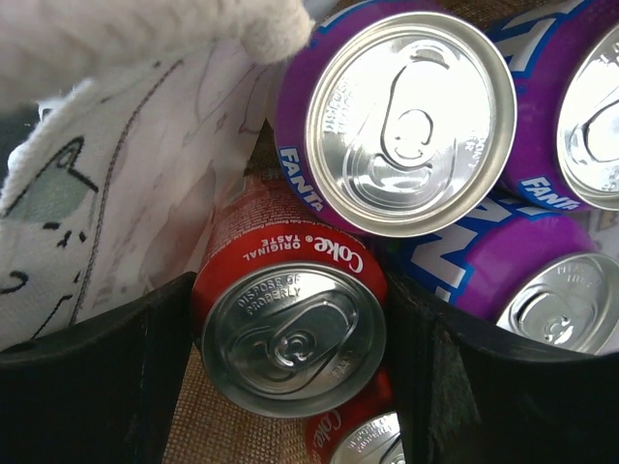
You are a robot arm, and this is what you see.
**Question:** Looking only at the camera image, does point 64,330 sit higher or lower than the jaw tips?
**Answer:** lower

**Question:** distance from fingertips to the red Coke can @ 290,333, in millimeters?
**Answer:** ~43 millimeters

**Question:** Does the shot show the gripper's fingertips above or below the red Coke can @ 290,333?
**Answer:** above

